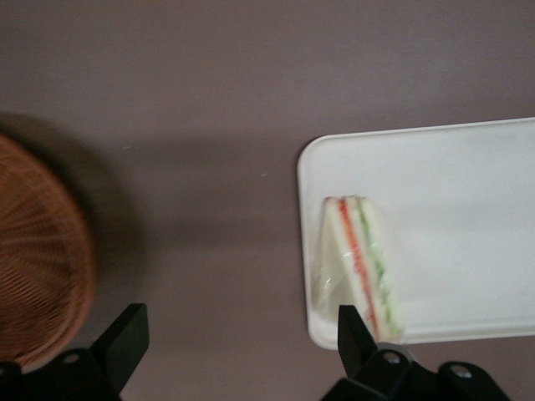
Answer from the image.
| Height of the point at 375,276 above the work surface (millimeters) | 39 |
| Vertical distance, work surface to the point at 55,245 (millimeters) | 15 |
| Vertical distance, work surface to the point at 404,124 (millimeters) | 0 |
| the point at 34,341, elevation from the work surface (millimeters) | 42 |
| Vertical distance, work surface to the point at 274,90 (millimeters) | 0 |
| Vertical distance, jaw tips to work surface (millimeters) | 210 |
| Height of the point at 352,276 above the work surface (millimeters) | 55 |
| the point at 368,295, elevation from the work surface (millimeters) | 53 |
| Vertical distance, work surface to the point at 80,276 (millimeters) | 57 |
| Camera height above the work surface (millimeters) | 352 |
